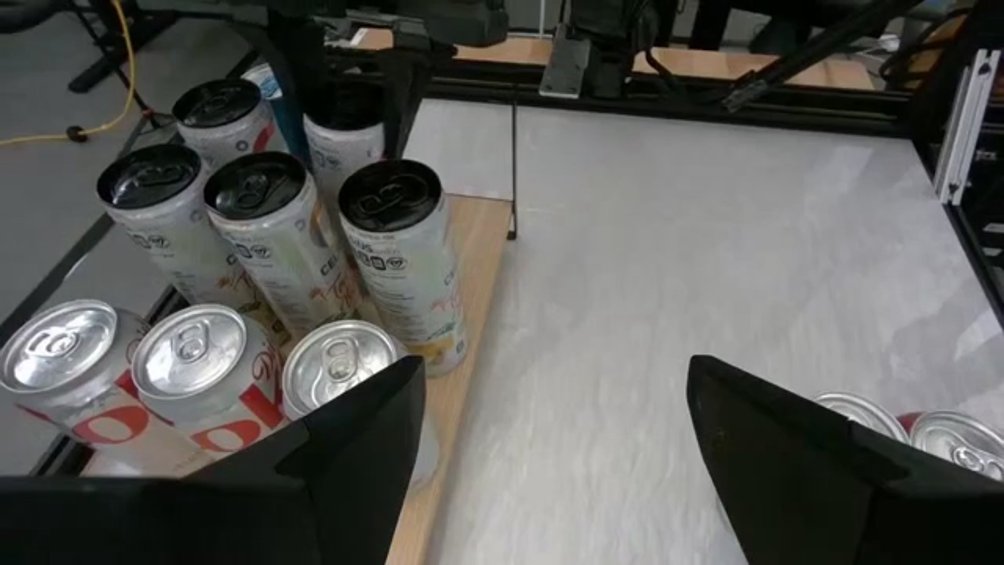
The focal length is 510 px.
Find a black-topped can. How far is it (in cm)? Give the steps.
Position in the image: (270, 217)
Opposite edges: (242, 262), (330, 222)
Apparent size = √((330 − 242)² + (262 − 222)²) = 97 px
True size ≈ 5.2 cm
Distance from the camera = focal length × true size / apparent size = 510 × 5.2 / 97 = 27.3 cm
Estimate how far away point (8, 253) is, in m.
1.724
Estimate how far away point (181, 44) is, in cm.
252.2
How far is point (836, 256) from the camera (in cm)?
49.0
